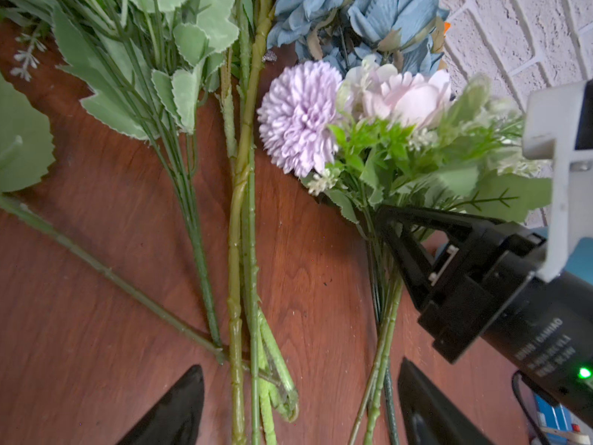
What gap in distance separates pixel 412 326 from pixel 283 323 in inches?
7.24

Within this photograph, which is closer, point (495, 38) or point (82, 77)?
point (82, 77)

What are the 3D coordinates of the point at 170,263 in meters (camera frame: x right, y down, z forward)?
(-0.079, 0.024, 0.159)

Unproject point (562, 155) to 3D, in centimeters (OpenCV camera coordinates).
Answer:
(12.9, -3.0, 11.9)

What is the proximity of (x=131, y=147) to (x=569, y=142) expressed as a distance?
0.789 ft

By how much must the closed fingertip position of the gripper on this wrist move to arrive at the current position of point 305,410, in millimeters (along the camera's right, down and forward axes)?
(5, 82, 96)

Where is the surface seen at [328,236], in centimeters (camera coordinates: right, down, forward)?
(3.3, 1.4, 24.8)

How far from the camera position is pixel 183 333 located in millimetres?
154

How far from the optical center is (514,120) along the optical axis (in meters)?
0.16

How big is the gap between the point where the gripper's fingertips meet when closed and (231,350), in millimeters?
71

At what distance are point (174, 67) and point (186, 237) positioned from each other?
9.4cm

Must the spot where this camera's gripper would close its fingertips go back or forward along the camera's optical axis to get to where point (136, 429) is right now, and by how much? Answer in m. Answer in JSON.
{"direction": "back", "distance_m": 0.028}

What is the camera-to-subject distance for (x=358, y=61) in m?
0.20

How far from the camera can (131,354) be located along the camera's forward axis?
137 millimetres

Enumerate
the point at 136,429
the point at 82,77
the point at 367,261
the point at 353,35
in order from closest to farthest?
1. the point at 136,429
2. the point at 82,77
3. the point at 353,35
4. the point at 367,261

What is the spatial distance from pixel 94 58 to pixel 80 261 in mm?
97

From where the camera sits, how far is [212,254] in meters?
0.18

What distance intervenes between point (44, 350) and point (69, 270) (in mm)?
36

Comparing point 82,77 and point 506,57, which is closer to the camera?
point 82,77

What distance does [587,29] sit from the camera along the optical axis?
1.330 feet

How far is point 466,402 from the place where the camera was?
1.063ft

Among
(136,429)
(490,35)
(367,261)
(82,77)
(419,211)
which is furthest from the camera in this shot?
(490,35)

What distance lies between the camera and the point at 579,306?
116mm

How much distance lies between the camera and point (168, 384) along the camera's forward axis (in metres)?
0.14

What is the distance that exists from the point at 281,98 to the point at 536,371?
208 millimetres

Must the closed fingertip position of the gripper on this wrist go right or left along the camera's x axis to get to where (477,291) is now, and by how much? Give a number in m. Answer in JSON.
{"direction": "right", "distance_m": 0.092}

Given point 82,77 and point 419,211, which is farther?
point 419,211
